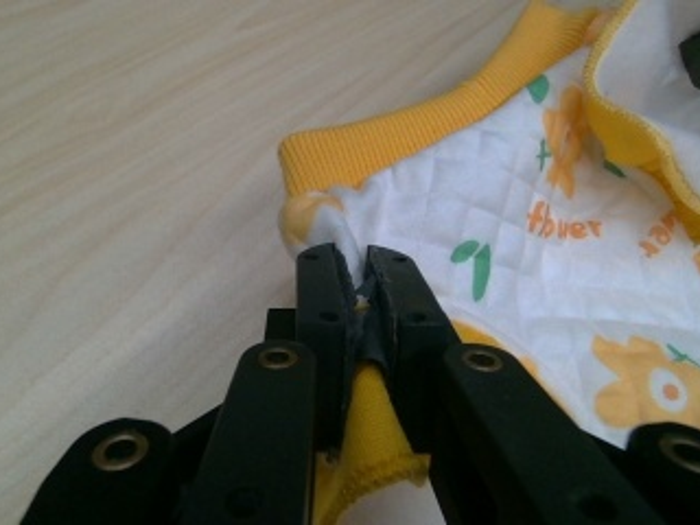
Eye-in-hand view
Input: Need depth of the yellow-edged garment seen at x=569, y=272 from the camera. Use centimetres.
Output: 16.6 centimetres.
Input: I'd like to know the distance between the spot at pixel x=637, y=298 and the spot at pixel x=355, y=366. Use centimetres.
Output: 12.9 centimetres.
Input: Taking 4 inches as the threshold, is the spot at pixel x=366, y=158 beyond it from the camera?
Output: Yes.
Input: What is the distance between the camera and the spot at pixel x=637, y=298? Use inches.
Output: 6.7 inches.
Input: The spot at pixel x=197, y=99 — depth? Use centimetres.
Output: 19.3 centimetres.
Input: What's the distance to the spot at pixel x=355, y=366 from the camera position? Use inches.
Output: 3.5 inches.
